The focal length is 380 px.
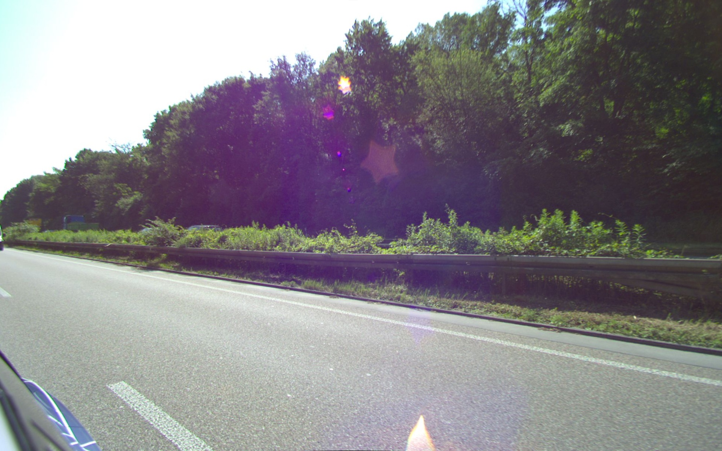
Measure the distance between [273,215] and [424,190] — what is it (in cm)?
1897

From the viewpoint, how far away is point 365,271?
29.5 ft

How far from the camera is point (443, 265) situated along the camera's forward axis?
7306 mm

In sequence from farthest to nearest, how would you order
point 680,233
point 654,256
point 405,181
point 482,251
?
point 405,181 → point 680,233 → point 482,251 → point 654,256

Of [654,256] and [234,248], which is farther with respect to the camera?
[234,248]

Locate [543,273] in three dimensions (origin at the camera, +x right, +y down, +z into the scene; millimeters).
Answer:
(3119, 789, 6228)

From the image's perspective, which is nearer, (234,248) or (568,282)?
(568,282)

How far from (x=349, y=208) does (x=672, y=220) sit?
20.4m

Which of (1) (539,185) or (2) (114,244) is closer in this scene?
(2) (114,244)

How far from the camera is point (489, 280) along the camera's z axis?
23.6 ft

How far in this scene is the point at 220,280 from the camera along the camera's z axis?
433 inches

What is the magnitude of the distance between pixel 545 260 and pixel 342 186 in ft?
102

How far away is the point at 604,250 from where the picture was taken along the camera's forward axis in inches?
233

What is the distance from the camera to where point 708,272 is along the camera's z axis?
5009mm

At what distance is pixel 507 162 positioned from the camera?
69.4 feet

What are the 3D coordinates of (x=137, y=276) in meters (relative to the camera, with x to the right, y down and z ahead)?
(-7.31, 1.70, 12.59)

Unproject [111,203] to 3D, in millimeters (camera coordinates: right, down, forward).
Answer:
(-47319, -3864, 72676)

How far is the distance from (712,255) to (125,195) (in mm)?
83245

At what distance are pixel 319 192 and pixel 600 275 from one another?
2874 centimetres

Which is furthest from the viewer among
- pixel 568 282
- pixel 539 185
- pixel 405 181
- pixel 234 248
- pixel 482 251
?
pixel 405 181

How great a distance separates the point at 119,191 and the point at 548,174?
249ft

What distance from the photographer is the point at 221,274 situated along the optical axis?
38.4 feet

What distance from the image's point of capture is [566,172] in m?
21.0
